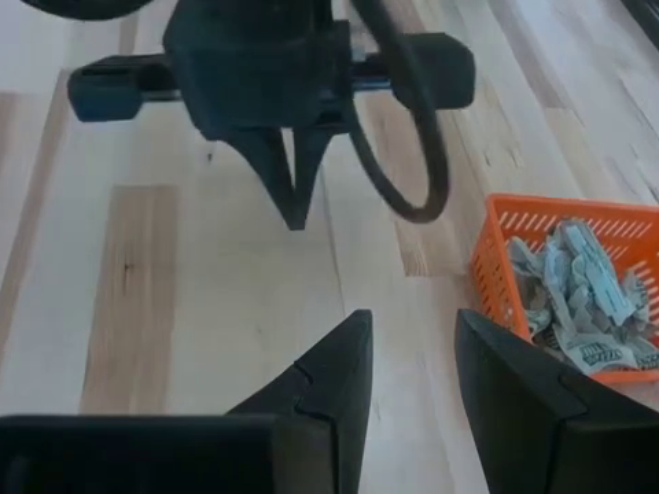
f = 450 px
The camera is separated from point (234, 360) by 0.243 metres.
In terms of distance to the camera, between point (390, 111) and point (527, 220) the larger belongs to point (390, 111).
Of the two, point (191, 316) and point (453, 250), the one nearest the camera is point (191, 316).
